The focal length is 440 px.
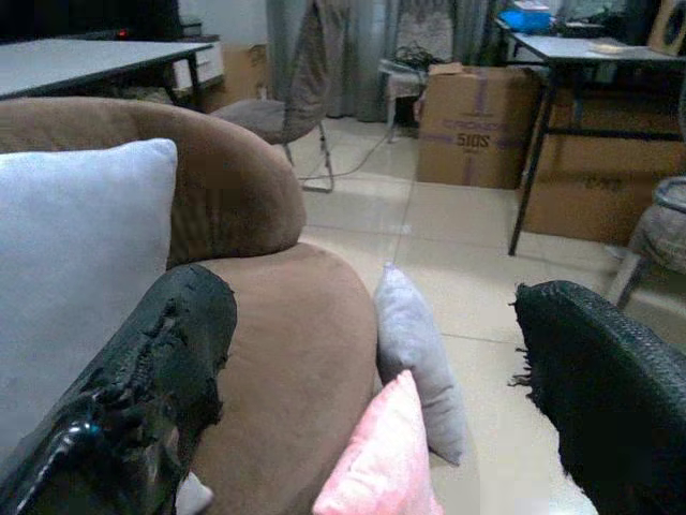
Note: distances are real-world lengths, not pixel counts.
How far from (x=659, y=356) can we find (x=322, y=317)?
718mm

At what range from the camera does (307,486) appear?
57.0cm

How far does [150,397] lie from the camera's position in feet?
0.212

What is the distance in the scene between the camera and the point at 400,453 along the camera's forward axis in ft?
2.038

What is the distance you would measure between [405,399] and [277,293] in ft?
0.981

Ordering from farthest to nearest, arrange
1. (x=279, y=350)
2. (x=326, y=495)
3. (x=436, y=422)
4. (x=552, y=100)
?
1. (x=552, y=100)
2. (x=436, y=422)
3. (x=279, y=350)
4. (x=326, y=495)

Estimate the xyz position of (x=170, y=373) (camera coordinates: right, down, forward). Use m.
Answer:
(-0.027, 0.019, 0.070)

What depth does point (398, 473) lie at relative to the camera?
59.9 centimetres

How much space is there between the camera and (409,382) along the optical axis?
72.1 cm

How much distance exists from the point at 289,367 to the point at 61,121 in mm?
616

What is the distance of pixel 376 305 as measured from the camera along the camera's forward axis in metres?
0.874

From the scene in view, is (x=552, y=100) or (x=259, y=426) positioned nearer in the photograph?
(x=259, y=426)

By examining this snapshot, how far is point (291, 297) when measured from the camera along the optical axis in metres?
0.810

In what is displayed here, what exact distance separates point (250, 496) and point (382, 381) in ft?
1.058

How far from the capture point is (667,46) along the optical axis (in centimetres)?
131.0

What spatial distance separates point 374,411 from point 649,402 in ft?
2.164

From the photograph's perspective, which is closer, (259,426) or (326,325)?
(259,426)

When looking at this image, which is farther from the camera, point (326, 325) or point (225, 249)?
point (225, 249)

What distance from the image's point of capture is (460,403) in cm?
92.3

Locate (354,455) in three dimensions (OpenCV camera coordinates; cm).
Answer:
(1.7, 28.3, 61.5)

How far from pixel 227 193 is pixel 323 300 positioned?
0.313m

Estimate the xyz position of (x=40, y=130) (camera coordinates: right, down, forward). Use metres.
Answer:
(-0.532, -0.217, 0.775)

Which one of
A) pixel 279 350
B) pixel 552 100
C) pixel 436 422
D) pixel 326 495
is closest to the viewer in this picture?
pixel 326 495
